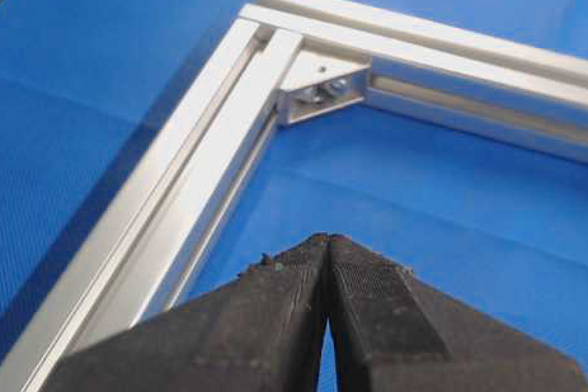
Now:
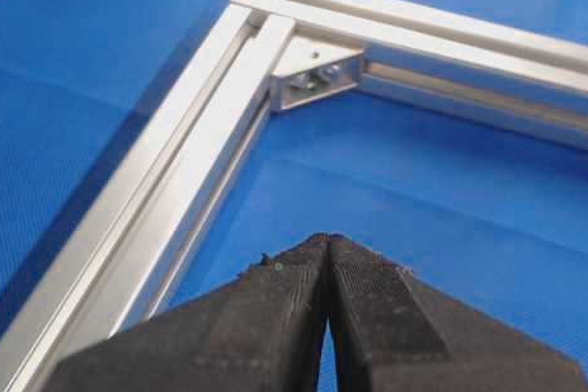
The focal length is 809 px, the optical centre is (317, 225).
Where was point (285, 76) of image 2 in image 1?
[292, 90]
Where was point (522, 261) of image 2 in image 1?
[528, 275]
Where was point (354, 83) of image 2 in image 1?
[361, 97]
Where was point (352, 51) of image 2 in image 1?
[359, 65]
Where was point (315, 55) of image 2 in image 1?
[322, 69]
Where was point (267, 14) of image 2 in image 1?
[275, 29]
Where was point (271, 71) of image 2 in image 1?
[278, 85]
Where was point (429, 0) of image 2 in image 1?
[435, 16]
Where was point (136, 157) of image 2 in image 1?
[146, 169]
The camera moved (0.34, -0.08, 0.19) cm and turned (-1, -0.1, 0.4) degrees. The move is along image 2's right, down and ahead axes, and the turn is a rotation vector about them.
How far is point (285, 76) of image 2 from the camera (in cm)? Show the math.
Same point in image 1: (292, 90)
Lens distortion: small
Corrected for the turn = (292, 90) rotated by (1, 0.1, -0.4) degrees = (292, 76)
Shift in x = 292 − 285 = 7 px, too small to triangulate
Depth ≈ 31.0 cm
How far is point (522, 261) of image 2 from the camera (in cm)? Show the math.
Same point in image 1: (528, 275)
Lens distortion: small
Corrected for the turn = (528, 275) rotated by (1, 0.1, -0.4) degrees = (530, 259)
Shift in x = 530 − 522 = 8 px, too small to triangulate
Depth ≈ 28.5 cm
